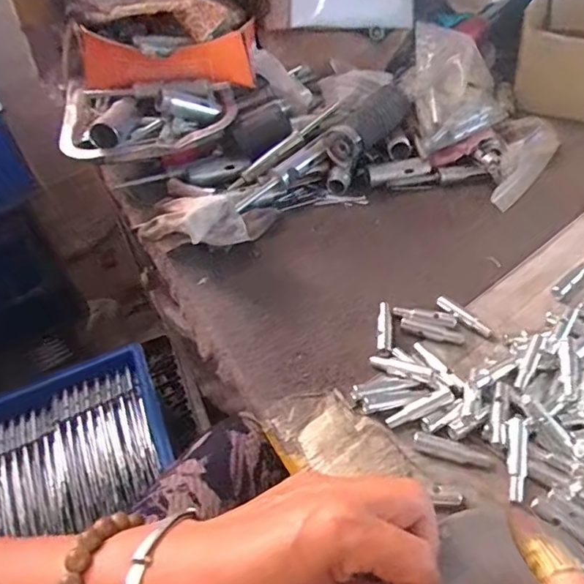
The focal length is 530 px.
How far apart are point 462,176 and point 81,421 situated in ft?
1.767

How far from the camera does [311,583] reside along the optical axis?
0.253 metres

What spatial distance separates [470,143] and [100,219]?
1.081 m

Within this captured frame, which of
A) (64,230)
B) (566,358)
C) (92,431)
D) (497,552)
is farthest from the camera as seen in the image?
(64,230)

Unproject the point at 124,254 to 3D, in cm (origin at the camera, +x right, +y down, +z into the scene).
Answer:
(-43.0, -9.8, 139.2)

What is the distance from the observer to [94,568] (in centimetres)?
28.0

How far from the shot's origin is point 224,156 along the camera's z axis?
590mm

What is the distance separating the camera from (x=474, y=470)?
346 millimetres

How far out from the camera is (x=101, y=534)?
0.297 m

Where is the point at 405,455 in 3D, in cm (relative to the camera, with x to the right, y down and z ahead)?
(7.7, 11.0, 35.5)

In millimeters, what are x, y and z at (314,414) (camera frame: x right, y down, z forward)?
(16, 88, 381)

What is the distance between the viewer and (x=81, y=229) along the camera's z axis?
4.603 ft

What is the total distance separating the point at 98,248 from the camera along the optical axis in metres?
1.391

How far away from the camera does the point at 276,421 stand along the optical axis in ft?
1.247

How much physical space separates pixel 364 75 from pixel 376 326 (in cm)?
32.9

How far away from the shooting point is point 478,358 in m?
0.412

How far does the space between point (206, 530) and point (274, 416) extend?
0.359 feet

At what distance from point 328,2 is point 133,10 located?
241 mm

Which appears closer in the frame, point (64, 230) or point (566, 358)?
point (566, 358)

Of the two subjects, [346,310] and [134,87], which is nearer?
[346,310]

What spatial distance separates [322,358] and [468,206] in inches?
9.74

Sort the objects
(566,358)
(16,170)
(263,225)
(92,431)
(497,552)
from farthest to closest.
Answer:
(16,170), (92,431), (263,225), (566,358), (497,552)

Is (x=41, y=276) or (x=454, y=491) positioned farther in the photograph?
(x=41, y=276)
